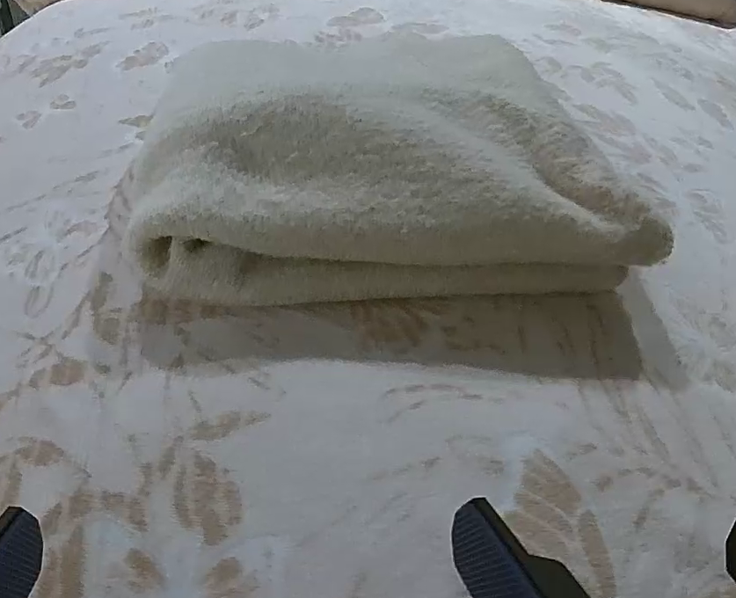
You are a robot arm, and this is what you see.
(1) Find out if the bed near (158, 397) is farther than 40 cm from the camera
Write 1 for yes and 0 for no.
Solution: 0
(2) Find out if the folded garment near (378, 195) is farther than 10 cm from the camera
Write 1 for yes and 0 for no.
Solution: 1
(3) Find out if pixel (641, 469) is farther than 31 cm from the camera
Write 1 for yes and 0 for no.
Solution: 0
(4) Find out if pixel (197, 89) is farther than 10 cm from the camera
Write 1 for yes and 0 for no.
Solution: 1
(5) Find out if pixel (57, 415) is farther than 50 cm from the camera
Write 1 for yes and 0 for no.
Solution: 0
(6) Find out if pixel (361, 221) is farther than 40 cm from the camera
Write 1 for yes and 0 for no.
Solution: 0
